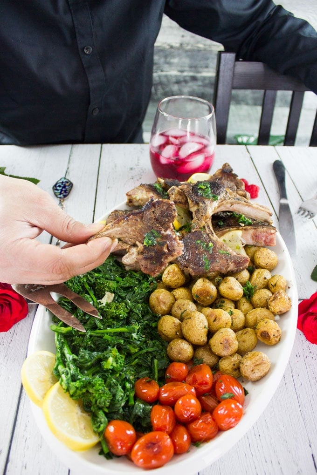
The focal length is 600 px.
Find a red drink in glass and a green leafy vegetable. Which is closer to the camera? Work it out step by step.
Red drink in glass: at (180, 153), depth ~ 86.0 cm
Green leafy vegetable: at (111, 347), depth ~ 64.5 cm
Depths: 64.5 < 86.0
Closer to the camera: green leafy vegetable
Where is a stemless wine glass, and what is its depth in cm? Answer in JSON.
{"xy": [183, 137], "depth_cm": 85.1}
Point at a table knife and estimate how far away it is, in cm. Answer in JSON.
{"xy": [285, 209], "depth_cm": 86.8}
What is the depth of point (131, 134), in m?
1.126
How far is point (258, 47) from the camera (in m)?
1.006
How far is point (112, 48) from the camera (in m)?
0.979
